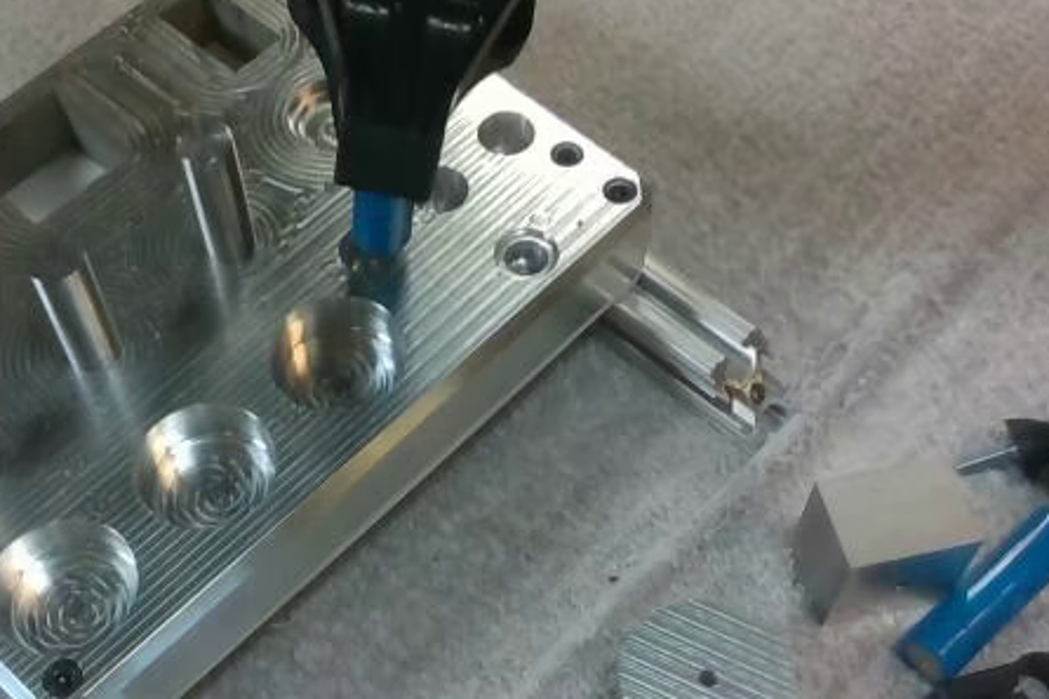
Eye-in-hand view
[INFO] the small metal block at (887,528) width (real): 3.3 centimetres
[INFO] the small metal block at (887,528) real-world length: 5.3 centimetres
